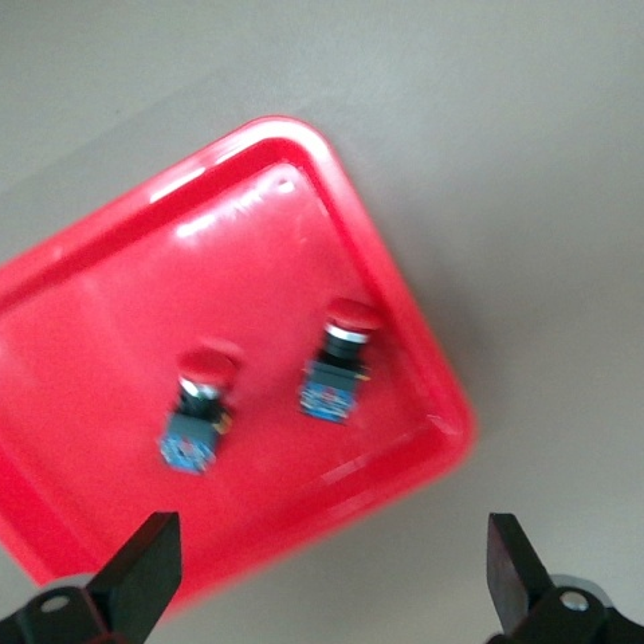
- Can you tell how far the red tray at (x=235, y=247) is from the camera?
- approx. 35.2 cm
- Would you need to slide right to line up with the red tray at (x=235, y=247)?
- nope
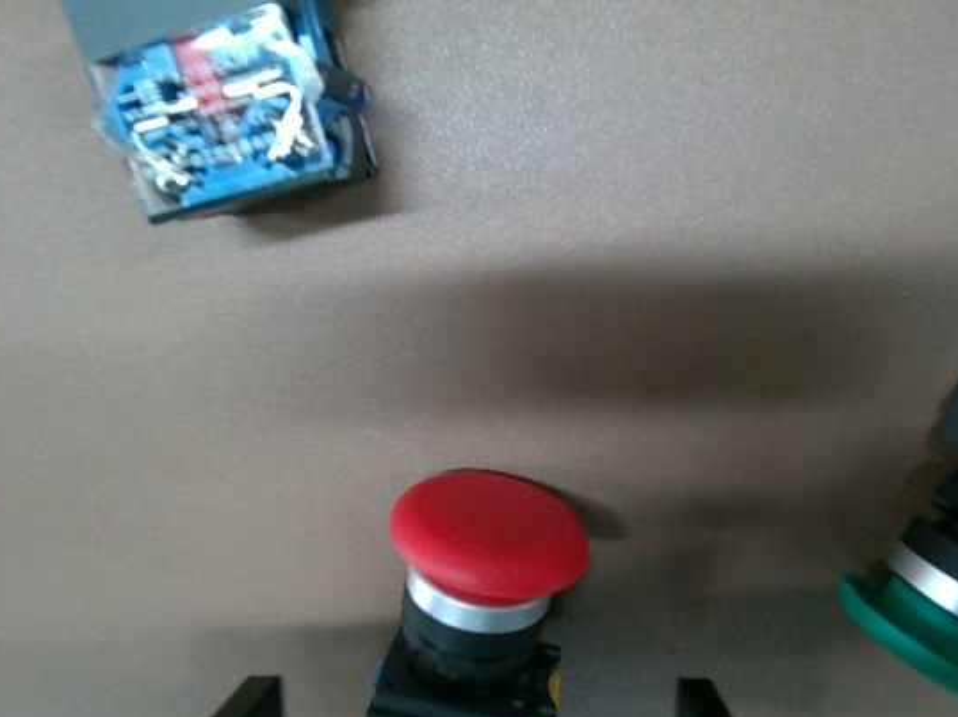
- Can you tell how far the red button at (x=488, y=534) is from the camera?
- approx. 13.8 cm
